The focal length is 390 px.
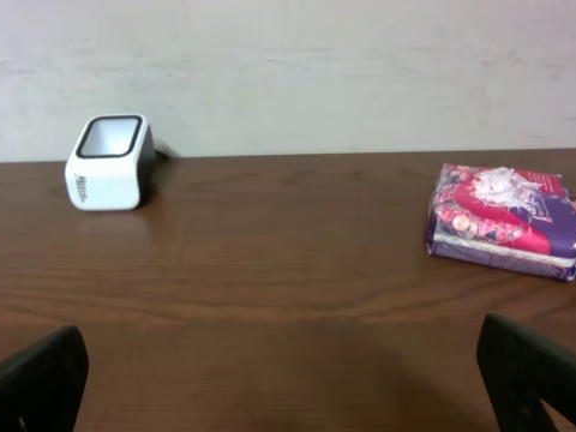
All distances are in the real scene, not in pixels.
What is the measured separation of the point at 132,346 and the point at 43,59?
450 millimetres

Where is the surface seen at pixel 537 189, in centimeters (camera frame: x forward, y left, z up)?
(38.4, -24.1, 2.6)

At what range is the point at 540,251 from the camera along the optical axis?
33.7 centimetres

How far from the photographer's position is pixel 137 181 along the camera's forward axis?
0.451 meters

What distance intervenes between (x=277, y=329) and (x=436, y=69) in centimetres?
42.6

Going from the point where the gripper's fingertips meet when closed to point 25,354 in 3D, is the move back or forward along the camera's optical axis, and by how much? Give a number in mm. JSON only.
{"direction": "back", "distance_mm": 21}

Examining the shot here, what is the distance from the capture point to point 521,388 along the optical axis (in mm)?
84

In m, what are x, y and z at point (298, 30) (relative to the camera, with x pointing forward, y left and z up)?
(0.508, -0.013, 0.243)

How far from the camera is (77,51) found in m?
0.520

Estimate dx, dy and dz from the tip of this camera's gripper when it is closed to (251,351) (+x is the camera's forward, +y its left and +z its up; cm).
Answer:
(20.0, 2.4, -6.8)

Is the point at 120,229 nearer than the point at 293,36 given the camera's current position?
Yes

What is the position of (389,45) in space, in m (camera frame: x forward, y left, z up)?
(0.520, -0.134, 0.227)

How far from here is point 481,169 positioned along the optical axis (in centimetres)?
42.9

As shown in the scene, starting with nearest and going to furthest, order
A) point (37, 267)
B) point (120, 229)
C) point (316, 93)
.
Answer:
point (37, 267) → point (120, 229) → point (316, 93)

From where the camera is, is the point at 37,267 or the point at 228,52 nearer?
the point at 37,267

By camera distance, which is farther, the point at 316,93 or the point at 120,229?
the point at 316,93

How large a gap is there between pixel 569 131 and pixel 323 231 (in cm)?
43.8

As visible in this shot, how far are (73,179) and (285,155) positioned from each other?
30.0cm

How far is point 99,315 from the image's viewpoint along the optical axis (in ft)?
1.077

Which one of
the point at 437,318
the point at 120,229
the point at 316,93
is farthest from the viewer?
the point at 316,93

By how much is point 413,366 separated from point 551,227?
0.579 feet

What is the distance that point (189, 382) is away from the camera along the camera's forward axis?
273 mm

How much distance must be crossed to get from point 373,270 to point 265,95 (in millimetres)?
309

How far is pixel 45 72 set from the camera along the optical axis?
0.535 metres

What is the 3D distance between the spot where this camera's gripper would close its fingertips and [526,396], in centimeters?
5.5

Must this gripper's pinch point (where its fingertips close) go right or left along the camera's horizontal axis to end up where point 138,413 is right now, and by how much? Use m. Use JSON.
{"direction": "left", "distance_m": 0.095}

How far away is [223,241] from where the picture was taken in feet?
1.370
